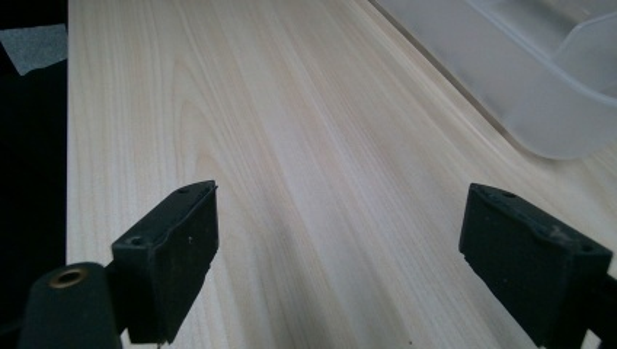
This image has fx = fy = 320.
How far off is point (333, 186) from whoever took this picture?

About 16.2 cm from the camera.

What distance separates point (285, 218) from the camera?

Estimated at 15.4 cm.

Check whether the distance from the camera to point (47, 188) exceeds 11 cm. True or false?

true

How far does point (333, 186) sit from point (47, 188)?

They're about 23.5 cm apart.

